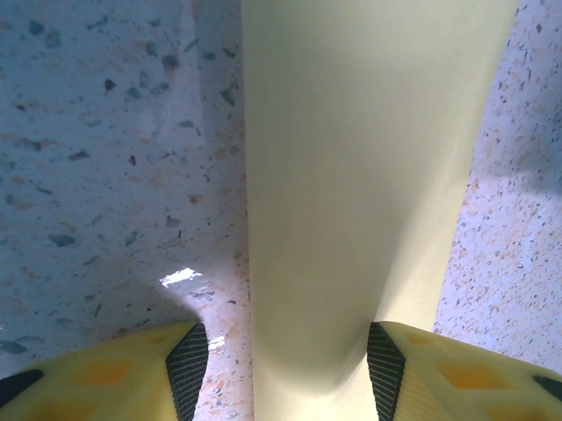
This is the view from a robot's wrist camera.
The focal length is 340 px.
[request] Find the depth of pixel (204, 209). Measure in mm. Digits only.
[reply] 78
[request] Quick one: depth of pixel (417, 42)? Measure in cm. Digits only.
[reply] 8.4
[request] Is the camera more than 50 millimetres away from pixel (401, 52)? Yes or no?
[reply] Yes
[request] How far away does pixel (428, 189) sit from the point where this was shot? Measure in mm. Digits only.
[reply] 107
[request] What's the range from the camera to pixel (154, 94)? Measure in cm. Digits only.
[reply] 6.4
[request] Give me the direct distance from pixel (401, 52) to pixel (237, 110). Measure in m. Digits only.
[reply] 0.044
